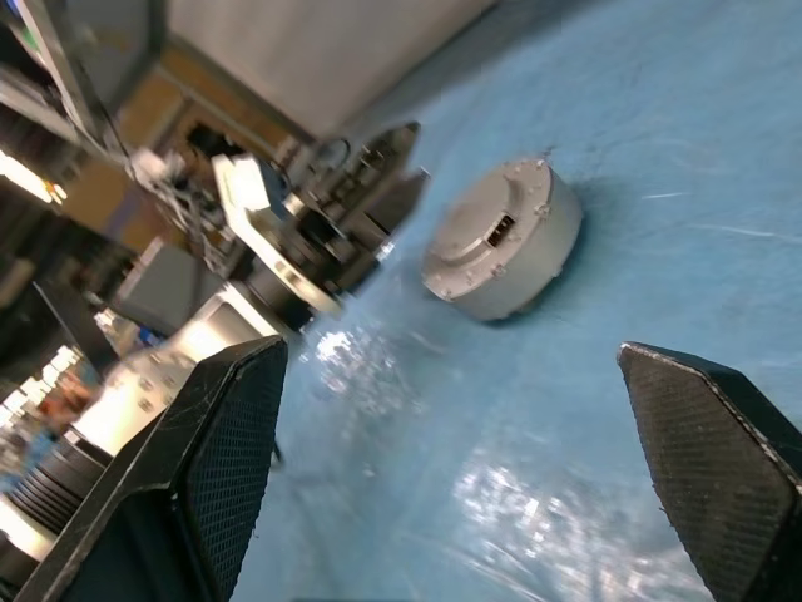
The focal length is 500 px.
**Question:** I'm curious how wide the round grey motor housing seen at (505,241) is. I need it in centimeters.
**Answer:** 8.3 cm.

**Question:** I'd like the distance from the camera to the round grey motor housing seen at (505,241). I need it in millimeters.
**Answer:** 244 mm.

